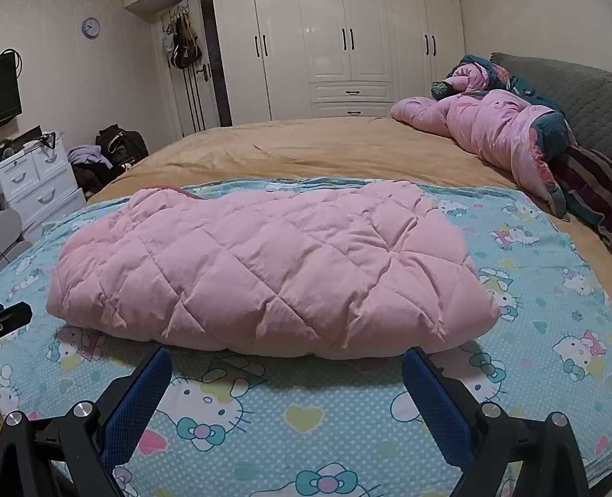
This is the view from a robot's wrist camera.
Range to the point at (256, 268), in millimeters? 263
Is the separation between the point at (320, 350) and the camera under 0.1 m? No.
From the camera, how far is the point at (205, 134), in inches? 60.9
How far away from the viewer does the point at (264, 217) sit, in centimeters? 33.3
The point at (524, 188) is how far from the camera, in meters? 0.647
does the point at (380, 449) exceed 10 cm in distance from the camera Yes.
